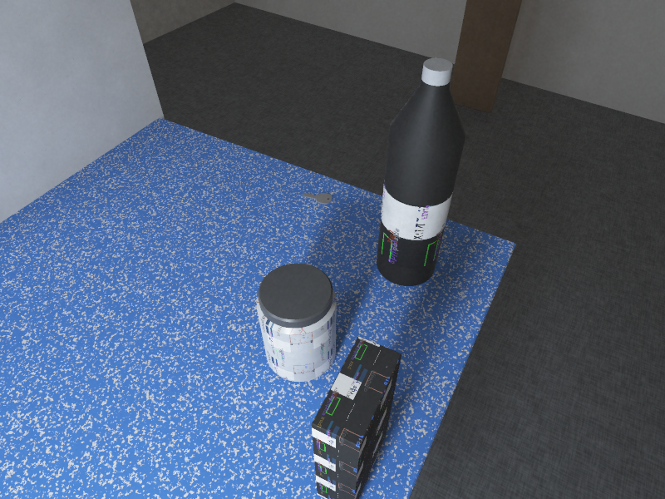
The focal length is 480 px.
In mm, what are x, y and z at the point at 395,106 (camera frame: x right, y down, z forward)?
(372, -846, 2834)

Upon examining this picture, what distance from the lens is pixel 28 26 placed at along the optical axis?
715mm

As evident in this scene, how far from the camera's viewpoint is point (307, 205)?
813 millimetres

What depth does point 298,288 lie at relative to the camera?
1.724ft

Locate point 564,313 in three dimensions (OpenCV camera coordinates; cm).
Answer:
(87.8, 24.4, 180.6)

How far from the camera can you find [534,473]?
1413mm

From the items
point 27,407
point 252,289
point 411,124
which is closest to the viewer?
point 411,124

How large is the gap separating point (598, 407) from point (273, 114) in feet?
7.08

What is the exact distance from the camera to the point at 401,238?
2.055 ft

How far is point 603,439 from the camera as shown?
1481 mm

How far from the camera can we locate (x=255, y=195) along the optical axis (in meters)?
0.83

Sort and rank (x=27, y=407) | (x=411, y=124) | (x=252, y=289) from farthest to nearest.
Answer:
(x=252, y=289) > (x=27, y=407) > (x=411, y=124)

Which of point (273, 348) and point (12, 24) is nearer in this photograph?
point (273, 348)

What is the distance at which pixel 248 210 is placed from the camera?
80.5 centimetres

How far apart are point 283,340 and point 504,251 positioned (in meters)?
0.40

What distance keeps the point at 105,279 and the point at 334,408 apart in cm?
47.4

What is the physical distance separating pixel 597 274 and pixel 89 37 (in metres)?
1.93

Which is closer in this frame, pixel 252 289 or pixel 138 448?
pixel 138 448

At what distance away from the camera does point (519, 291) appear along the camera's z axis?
1.88m

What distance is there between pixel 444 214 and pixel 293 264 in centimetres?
20.7

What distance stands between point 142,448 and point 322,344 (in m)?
0.23

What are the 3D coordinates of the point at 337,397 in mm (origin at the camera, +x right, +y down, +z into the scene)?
(4, 120, 387)

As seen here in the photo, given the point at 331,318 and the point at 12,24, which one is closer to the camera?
the point at 331,318
